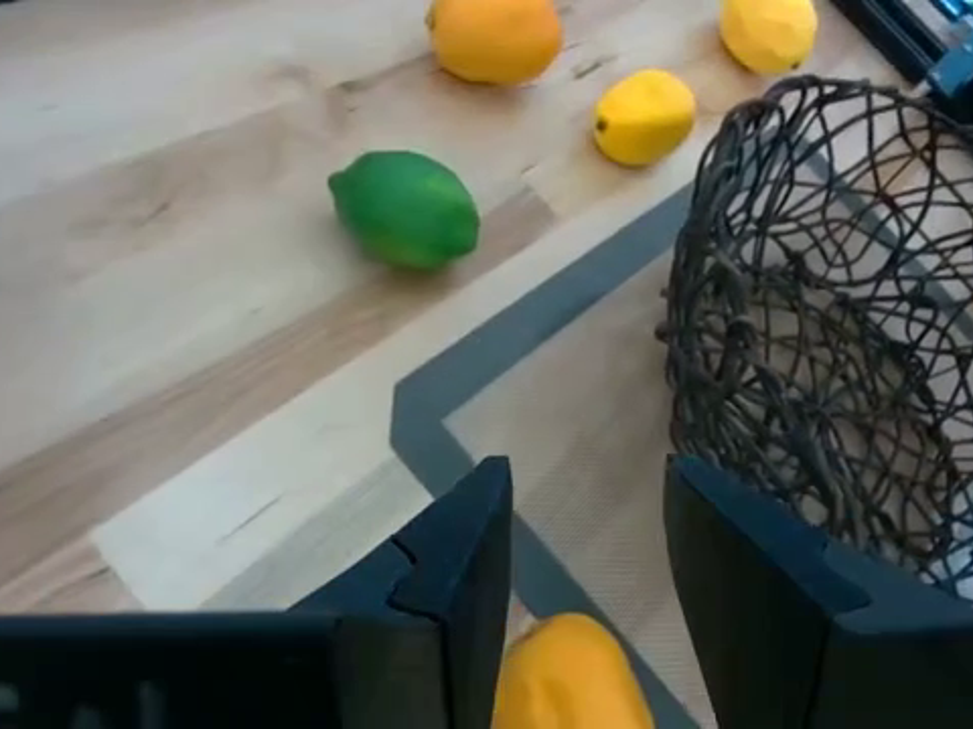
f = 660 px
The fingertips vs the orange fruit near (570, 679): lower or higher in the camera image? higher
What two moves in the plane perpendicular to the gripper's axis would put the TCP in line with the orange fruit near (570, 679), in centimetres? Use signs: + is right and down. 0.4, 12.2
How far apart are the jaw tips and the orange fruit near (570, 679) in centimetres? 14.6
